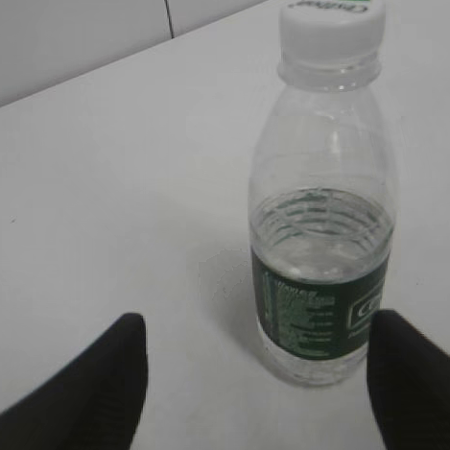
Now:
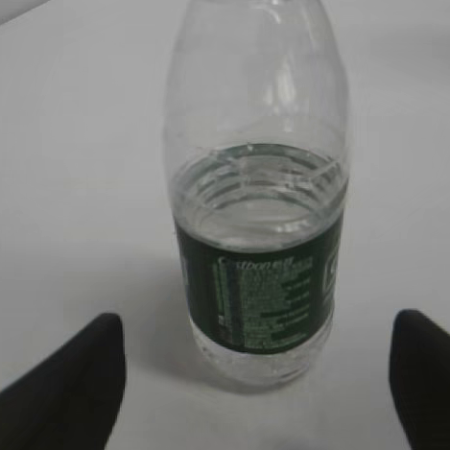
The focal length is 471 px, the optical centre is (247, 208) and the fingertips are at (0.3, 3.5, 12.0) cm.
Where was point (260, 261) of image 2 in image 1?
[291, 285]
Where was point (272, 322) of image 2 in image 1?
[298, 333]
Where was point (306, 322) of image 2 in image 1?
[328, 345]
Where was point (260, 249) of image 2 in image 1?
[293, 278]
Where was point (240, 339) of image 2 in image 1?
[277, 336]
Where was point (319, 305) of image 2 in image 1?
[344, 337]
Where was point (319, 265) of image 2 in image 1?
[343, 306]
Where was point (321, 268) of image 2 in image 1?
[345, 309]
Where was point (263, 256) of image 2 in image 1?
[293, 283]
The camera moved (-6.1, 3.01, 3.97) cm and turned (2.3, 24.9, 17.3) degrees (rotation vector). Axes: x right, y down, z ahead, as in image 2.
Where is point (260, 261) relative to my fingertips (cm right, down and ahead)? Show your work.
Match in image 1: (291, 285)
Lens distortion: small
With the camera's turn undone = (291, 285) rotated by (-2.3, -24.9, -17.3) degrees = (109, 323)
Disparity in x = 109 - 260 = -151 px
Pixels from centre = 109 - 247 = -138 px
Depth = (focal length * move right - pixels from centre * move ahead) / disparity = (471 * (-6.1) - (-138) * 3.97) / (-151) = (-2873.1 - (-547.86)) / (-151) = -2325.24 / (-151) = 15.4 cm
Right of the camera = (x - centre x) * depth / focal length = (260 - 247) * 15.4 / 471 = 0.4 cm
Down from the camera = (y - centre y) * depth / focal length = (261 - 208) * 15.4 / 471 = 1.7 cm
From the fingertips = (right, down, depth) - fingertips = (0.4, 1.7, 15.4) - (0.3, 3.5, 12.0) = (0.1, -1.8, 3.4) cm
Between the fingers? no
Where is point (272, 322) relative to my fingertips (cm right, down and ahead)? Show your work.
Match in image 1: (298, 333)
Lens distortion: small
With the camera's turn undone = (298, 333) rotated by (-2.3, -24.9, -17.3) degrees = (131, 368)
Disparity in x = 131 - 272 = -141 px
Pixels from centre = 131 - 247 = -116 px
Depth = (focal length * move right - pixels from centre * move ahead) / disparity = (471 * (-6.1) - (-116) * 3.97) / (-141) = (-2873.1 - (-460.52)) / (-141) = -2412.58 / (-141) = 17.1 cm
Right of the camera = (x - centre x) * depth / focal length = (272 - 247) * 17.1 / 471 = 0.9 cm
Down from the camera = (y - centre y) * depth / focal length = (322 - 208) * 17.1 / 471 = 4.1 cm
From the fingertips = (right, down, depth) - fingertips = (0.9, 4.1, 17.1) - (0.3, 3.5, 12.0) = (0.6, 0.6, 5.1) cm
Between the fingers? no
